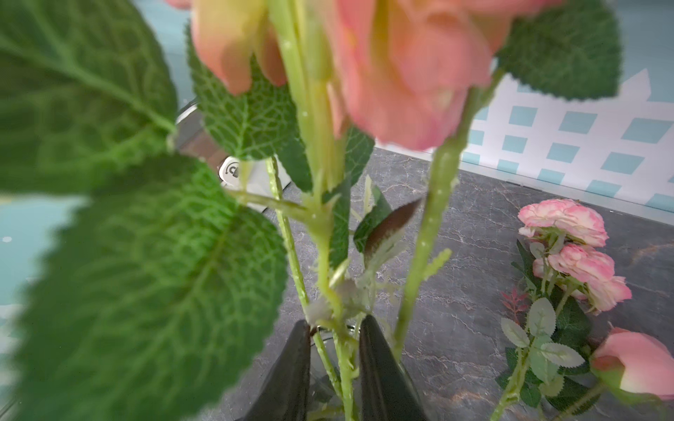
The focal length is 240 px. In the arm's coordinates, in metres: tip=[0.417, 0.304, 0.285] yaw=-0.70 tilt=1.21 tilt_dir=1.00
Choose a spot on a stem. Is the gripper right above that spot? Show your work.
Stem: at (597, 389)
Where the gripper would land: (403, 399)
Error right in the image ~ 0.193 m
Error up in the image ~ 0.005 m
Image right, in the arm's axes = (cos(yaw), sin(yaw)) = (cos(-0.70), sin(-0.70)) = (0.765, -0.644)
Image up, in the arm's axes = (-sin(yaw), cos(yaw)) = (0.644, 0.765)
Move = error right * image right + error up * image up = 0.193 * (0.765, -0.644) + 0.005 * (0.644, 0.765) = (0.151, -0.120) m
Goal = tip + move = (0.417, 0.304) + (0.151, -0.120) = (0.568, 0.184) m
Distance to move = sqrt(0.151**2 + (-0.120)**2) = 0.193 m
Lined up (within 0.02 m)? 0.193 >= 0.02, so no
